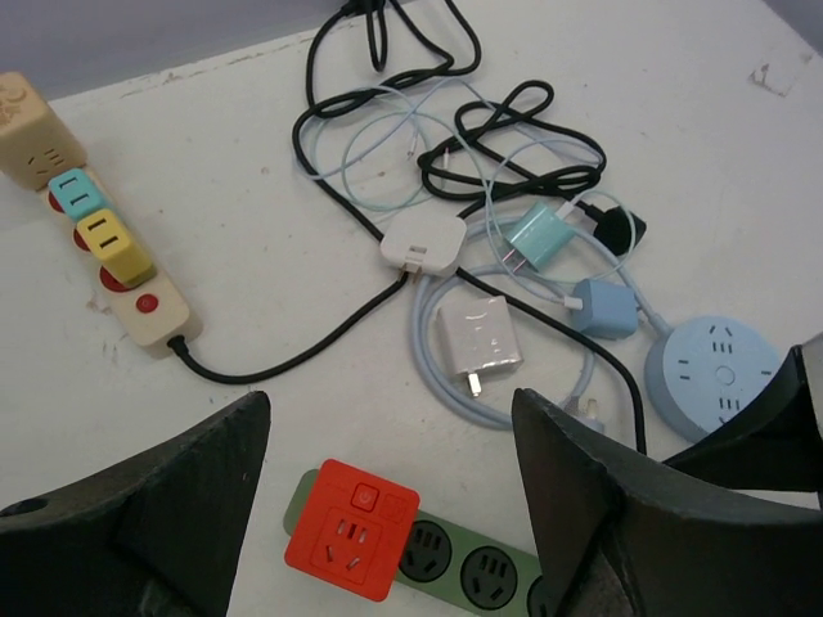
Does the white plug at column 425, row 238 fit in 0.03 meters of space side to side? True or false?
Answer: false
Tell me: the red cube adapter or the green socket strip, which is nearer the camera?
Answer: the red cube adapter
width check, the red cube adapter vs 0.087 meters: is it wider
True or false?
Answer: false
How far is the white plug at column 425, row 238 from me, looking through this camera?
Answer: 0.412 meters
